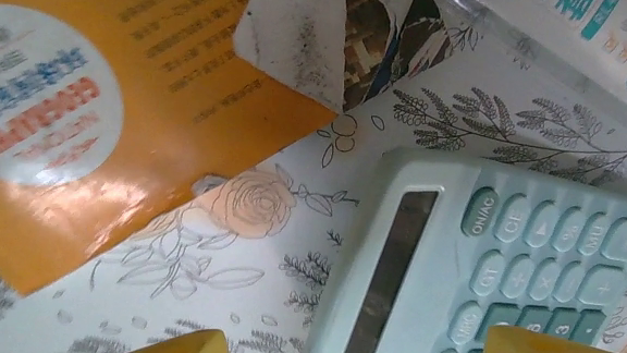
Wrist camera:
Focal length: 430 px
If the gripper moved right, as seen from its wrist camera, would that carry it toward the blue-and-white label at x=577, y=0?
yes

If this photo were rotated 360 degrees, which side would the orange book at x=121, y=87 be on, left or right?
left

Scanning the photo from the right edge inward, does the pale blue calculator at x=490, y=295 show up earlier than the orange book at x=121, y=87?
yes

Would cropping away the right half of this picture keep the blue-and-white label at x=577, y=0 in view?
no

